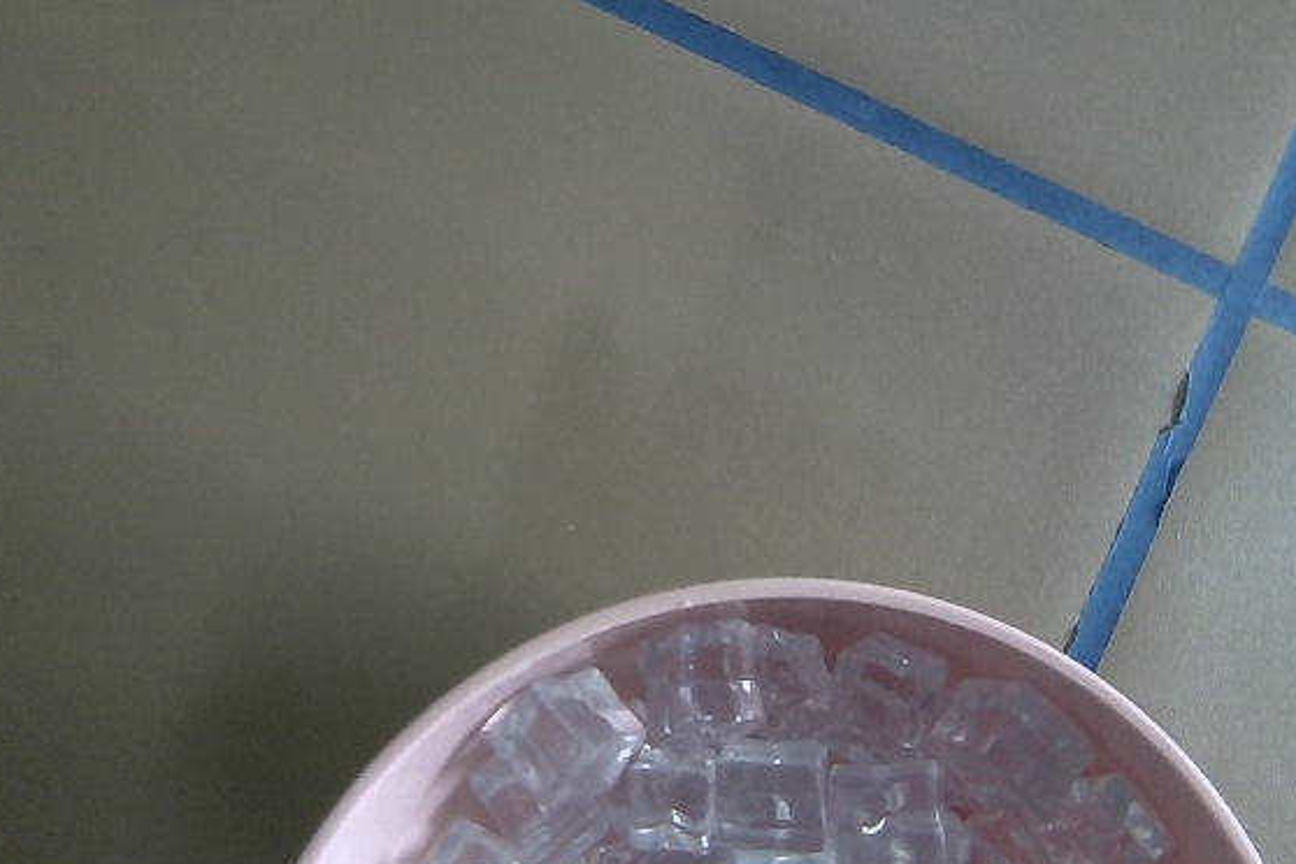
Distance of the ice at (767, 781) from the lens?
Answer: 0.237 m
How wide is the ice at (767, 781), for grasping purposes?
Answer: 0.024 m
From where this photo was taken, how far away is the blue tape at (1243, 293)?
Answer: 0.308 m
